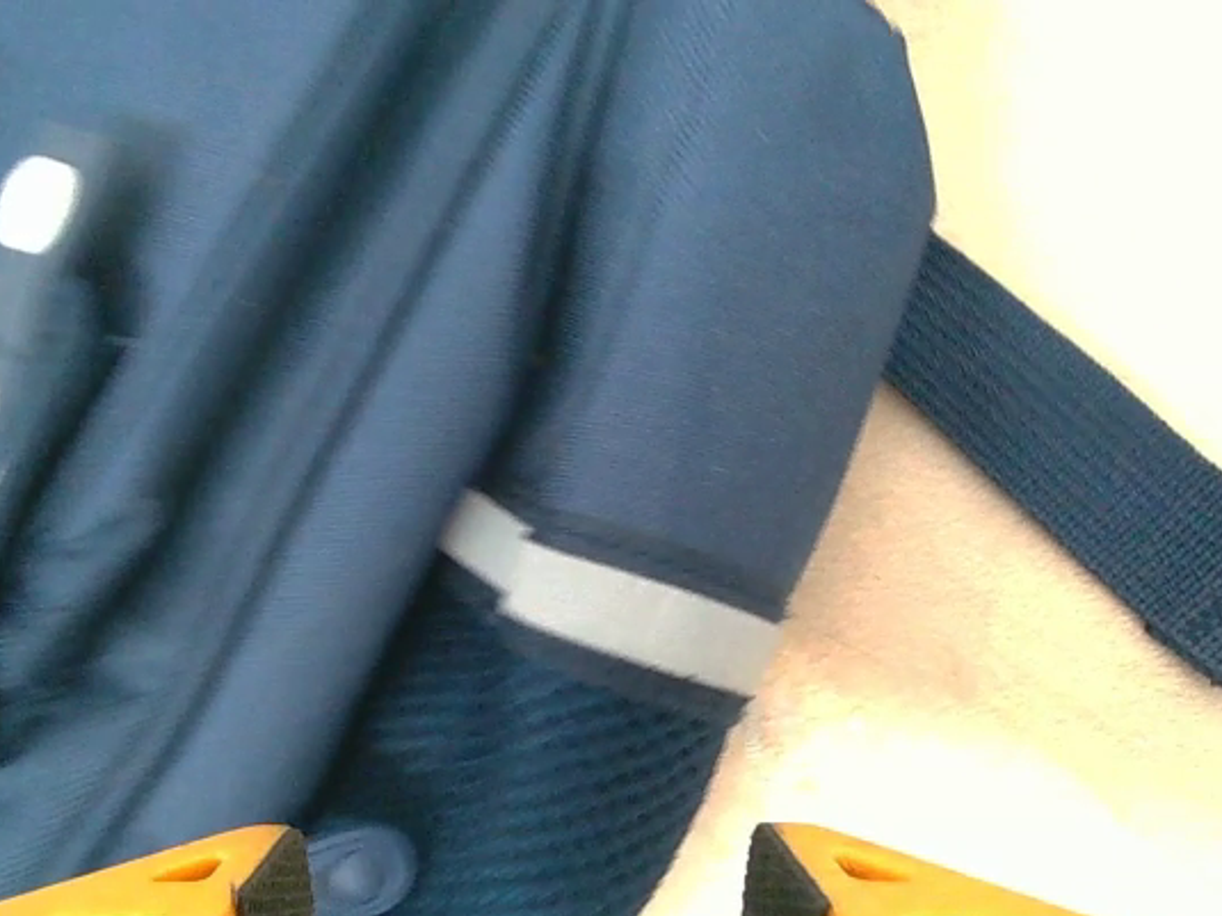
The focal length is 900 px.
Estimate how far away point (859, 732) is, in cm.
15.9
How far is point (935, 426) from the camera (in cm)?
15.9
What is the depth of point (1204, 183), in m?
0.147
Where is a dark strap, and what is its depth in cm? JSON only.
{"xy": [1079, 492], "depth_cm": 14.7}
